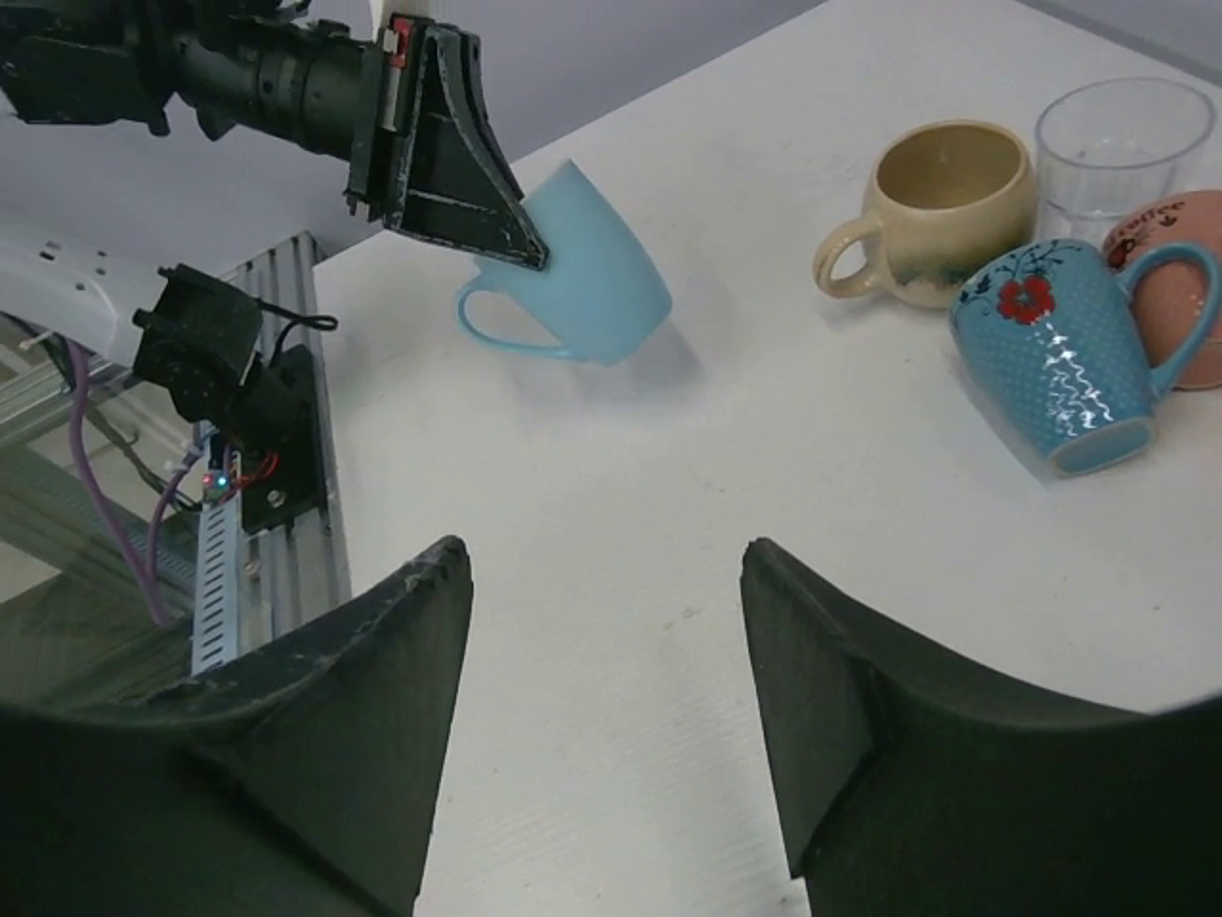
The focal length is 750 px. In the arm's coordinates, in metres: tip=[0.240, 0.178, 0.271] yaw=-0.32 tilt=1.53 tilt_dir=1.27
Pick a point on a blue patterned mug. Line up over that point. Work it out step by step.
Blue patterned mug: at (1041, 319)
Spot straight below the gripper: (785, 819)
Offset right in the picture ≈ 0.164 m
Offset up in the picture ≈ 0.203 m
Picture right, in the arm's axes = (cos(yaw), sin(yaw)) = (cos(-0.32), sin(-0.32)) = (0.949, -0.315)
Picture up, in the arm's axes = (-sin(yaw), cos(yaw)) = (0.315, 0.949)
Move = offset right · picture right + offset up · picture up = 0.164 · (0.949, -0.315) + 0.203 · (0.315, 0.949) = (0.220, 0.141) m
Target = tip + move = (0.240, 0.178) + (0.220, 0.141) = (0.460, 0.319) m
Distance to move = √(0.220² + 0.141²) = 0.261 m
Lined up to begin with (within 0.02 m)? 0.261 ≥ 0.02, so no
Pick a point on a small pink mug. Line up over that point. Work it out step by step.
Small pink mug: at (1169, 300)
Spot straight below the gripper: (785, 819)
Offset right in the picture ≈ 0.230 m
Offset up in the picture ≈ 0.215 m
Picture right, in the arm's axes = (cos(yaw), sin(yaw)) = (cos(-0.32), sin(-0.32)) = (0.949, -0.315)
Picture up, in the arm's axes = (-sin(yaw), cos(yaw)) = (0.315, 0.949)
Move = offset right · picture right + offset up · picture up = 0.230 · (0.949, -0.315) + 0.215 · (0.315, 0.949) = (0.286, 0.132) m
Target = tip + move = (0.240, 0.178) + (0.286, 0.132) = (0.526, 0.310) m
Distance to move = √(0.286² + 0.132²) = 0.315 m
Lined up to begin with (within 0.02 m)? 0.315 ≥ 0.02, so no
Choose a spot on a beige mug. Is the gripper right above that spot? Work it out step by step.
Beige mug: at (927, 234)
Spot straight below the gripper: (785, 819)
Offset right in the picture ≈ 0.129 m
Offset up in the picture ≈ 0.284 m
Picture right, in the arm's axes = (cos(yaw), sin(yaw)) = (cos(-0.32), sin(-0.32)) = (0.949, -0.315)
Picture up, in the arm's axes = (-sin(yaw), cos(yaw)) = (0.315, 0.949)
Move = offset right · picture right + offset up · picture up = 0.129 · (0.949, -0.315) + 0.284 · (0.315, 0.949) = (0.212, 0.229) m
Target = tip + move = (0.240, 0.178) + (0.212, 0.229) = (0.452, 0.407) m
Distance to move = √(0.212² + 0.229²) = 0.312 m
Lined up (within 0.02 m)? 0.312 ≥ 0.02, so no
